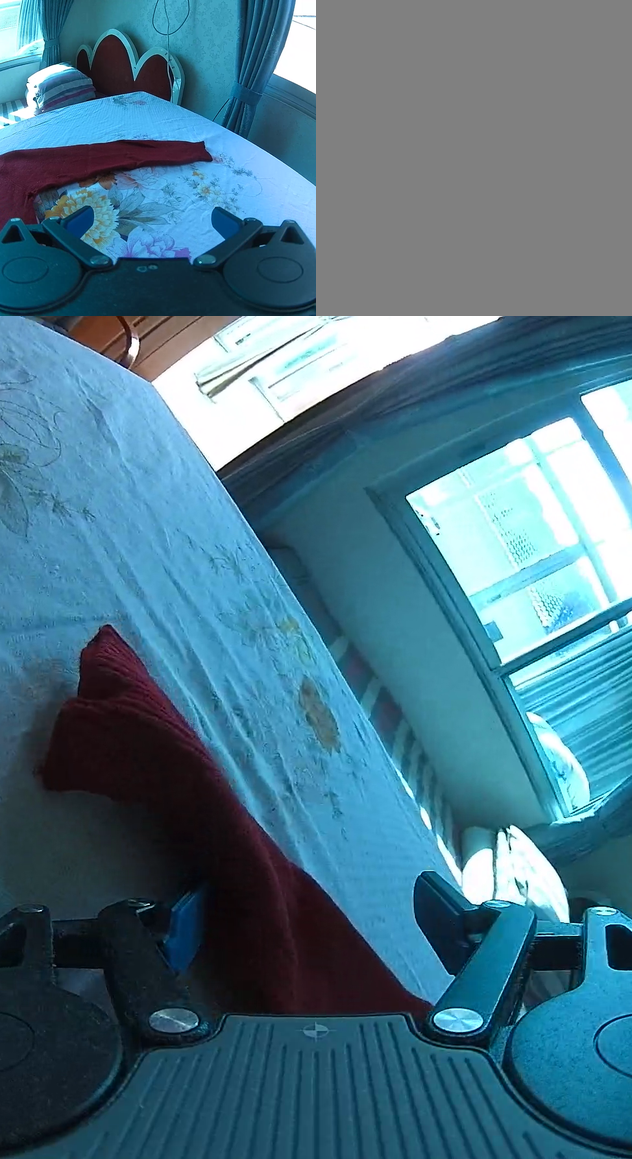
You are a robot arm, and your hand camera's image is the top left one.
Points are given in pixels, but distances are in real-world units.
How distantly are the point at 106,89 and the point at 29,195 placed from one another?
139.1cm

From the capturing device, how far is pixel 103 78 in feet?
4.662

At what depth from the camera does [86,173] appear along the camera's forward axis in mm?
321

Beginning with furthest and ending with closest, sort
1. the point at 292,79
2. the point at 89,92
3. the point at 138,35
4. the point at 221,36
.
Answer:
the point at 89,92, the point at 138,35, the point at 221,36, the point at 292,79

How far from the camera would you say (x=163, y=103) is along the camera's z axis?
2.390 feet

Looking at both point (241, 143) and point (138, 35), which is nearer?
point (241, 143)

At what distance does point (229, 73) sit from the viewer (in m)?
0.823

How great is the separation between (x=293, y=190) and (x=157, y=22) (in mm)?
1190

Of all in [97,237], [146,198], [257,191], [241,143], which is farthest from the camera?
[241,143]

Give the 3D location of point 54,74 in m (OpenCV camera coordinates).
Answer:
(-0.801, -0.664, 1.135)

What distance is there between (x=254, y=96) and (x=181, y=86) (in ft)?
1.437

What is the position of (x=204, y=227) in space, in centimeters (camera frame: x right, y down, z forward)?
(7.6, 11.1, 27.1)

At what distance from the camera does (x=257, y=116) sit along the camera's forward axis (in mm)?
793

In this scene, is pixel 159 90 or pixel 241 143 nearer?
pixel 241 143

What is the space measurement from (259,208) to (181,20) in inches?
42.12

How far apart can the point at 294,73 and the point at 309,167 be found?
18.50 inches

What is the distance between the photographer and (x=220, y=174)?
0.389 m

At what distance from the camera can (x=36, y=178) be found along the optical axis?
0.286 metres

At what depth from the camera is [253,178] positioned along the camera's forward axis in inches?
15.57

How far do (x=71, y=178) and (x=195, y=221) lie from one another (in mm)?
234

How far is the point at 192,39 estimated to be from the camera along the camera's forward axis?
865 millimetres

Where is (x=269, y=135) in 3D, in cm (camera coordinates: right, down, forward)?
(56.2, -12.0, 78.5)

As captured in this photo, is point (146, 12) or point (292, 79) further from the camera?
point (146, 12)
